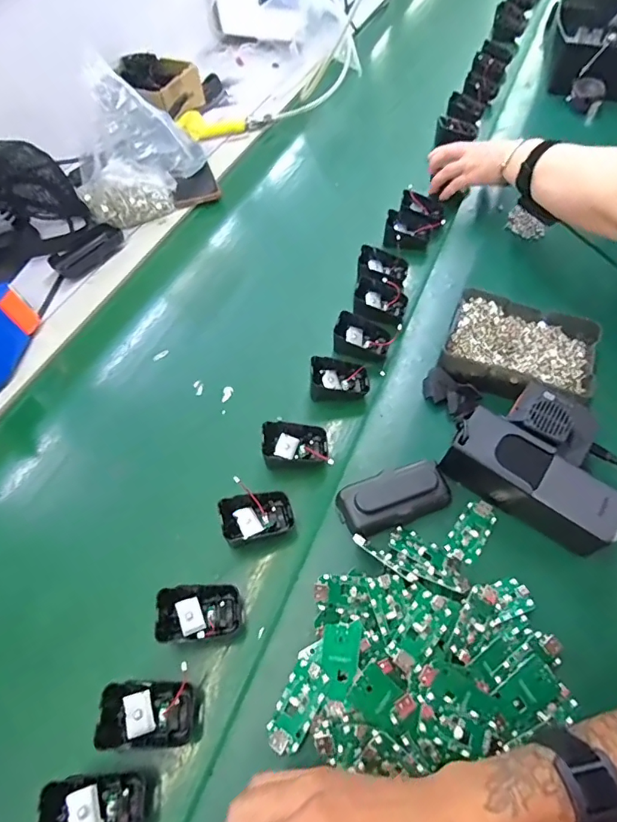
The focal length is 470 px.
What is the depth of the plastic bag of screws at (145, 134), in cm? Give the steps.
Edge pixels: (98, 57), (98, 224)
Real span ≈ 24.5 cm
Apparent span = 224 - 57 = 167 px
Distance from the camera = focal length · real span / apparent span = 470 · 24.5 / 167 = 69.0 cm
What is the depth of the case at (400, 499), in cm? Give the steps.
Edge pixels: (342, 518), (443, 478)
Real span ≈ 10.6 cm
Apparent span = √((443 - 342)² + (518 - 478)²) = 109 px
Distance from the camera = focal length · real span / apparent span = 470 · 10.6 / 109 = 45.7 cm
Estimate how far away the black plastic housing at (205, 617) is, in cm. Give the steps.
Edge pixels: (157, 615), (243, 610)
Real span ≈ 7.5 cm
Apparent span = √((243 - 157)² + (615 - 610)²) = 86 px
Distance from the camera = focal length · real span / apparent span = 470 · 7.5 / 86 = 41.0 cm
